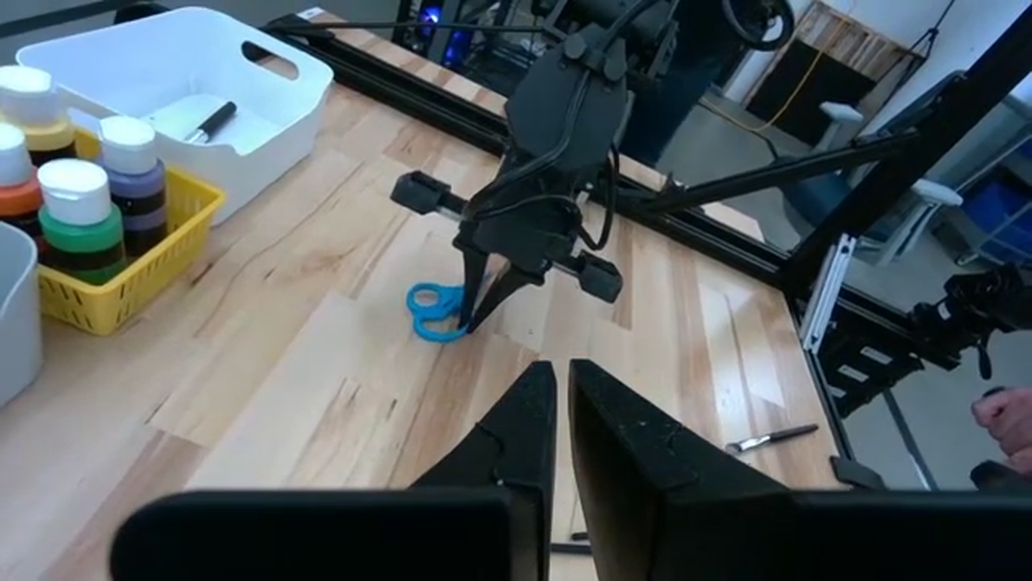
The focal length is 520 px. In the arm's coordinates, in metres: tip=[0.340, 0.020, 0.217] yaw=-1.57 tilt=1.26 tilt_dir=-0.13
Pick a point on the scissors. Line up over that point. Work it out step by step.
Scissors: at (431, 312)
Going straight down, the gripper lands: below the image
Error right in the image: about -0.006 m
Error up in the image: about 0.247 m
Image right, in the arm's axes = (cos(yaw), sin(yaw)) = (cos(-1.57), sin(-1.57)) = (0.001, -1.000)
Image up, in the arm's axes = (-sin(yaw), cos(yaw)) = (1.000, 0.001)
Move = error right * image right + error up * image up = -0.006 * (0.001, -1.000) + 0.247 * (1.000, 0.001) = (0.247, 0.006) m
New position = tip + move = (0.340, 0.020) + (0.247, 0.006) = (0.587, 0.026) m
Length of the move = sqrt(0.247^2 + 0.006^2) = 0.247 m
Lined up before the move (within 0.02 m)? 0.247 >= 0.02, so no
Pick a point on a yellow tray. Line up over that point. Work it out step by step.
Yellow tray: at (91, 307)
Going straight down, the gripper lands: below the image
Error right in the image: about -0.192 m
Error up in the image: about 0.141 m
Image right, in the arm's axes = (cos(yaw), sin(yaw)) = (cos(-1.57), sin(-1.57)) = (0.001, -1.000)
Image up, in the arm's axes = (-sin(yaw), cos(yaw)) = (1.000, 0.001)
Move = error right * image right + error up * image up = -0.192 * (0.001, -1.000) + 0.141 * (1.000, 0.001) = (0.141, 0.192) m
New position = tip + move = (0.340, 0.020) + (0.141, 0.192) = (0.481, 0.212) m
Length of the move = sqrt(0.141^2 + 0.192^2) = 0.238 m
Lined up before the move (within 0.02 m)? 0.238 >= 0.02, so no
